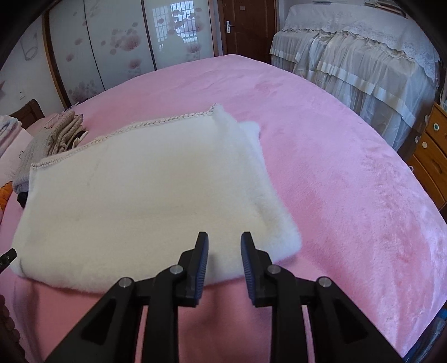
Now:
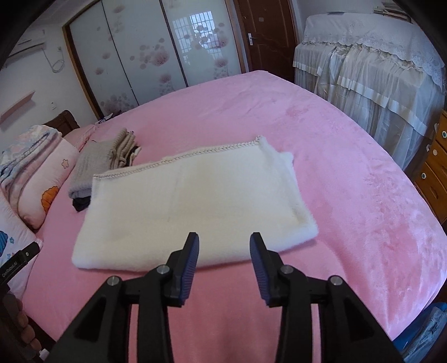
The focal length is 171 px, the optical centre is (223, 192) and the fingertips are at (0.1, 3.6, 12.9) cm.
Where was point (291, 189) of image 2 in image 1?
[254, 171]
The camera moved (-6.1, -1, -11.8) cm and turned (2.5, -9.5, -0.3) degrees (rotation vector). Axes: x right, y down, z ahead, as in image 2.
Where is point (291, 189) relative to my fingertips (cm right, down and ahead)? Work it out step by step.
Same point in image 1: (254, 171)
Lens distortion: small
Without the rotation = (254, 171) rotated by (-2.5, 9.5, 0.3) degrees = (284, 178)
Disparity in y = 178 - 189 = -11 px
Pixels from centre = 178 - 192 = -14 px
Depth = (focal length · move down - pixels from centre · move ahead) / disparity = (171 · (-1) - (-14) · (-11.8)) / (-11) = (-171 - 165.2) / (-11) = -336.2 / (-11) = 30.6 cm
Right of the camera ≈ 12.7 cm
Down from the camera ≈ -0.6 cm
Offset = (right, down, depth) - fingertips = (12.7, -0.6, 30.6) - (0.1, 3.6, 12.9) = (12.6, -4.2, 17.7) cm
Between the fingers? no
